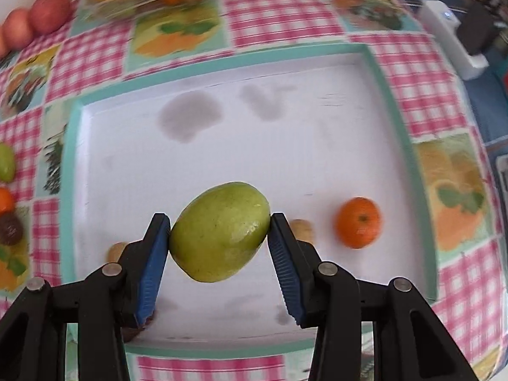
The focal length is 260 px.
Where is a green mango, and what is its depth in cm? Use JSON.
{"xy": [219, 232], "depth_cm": 10.4}
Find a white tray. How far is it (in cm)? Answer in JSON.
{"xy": [386, 82], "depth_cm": 18.4}
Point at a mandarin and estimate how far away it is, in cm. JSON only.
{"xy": [358, 222], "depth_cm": 15.3}
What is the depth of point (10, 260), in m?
0.219
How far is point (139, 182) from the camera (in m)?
0.221
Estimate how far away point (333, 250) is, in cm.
17.5
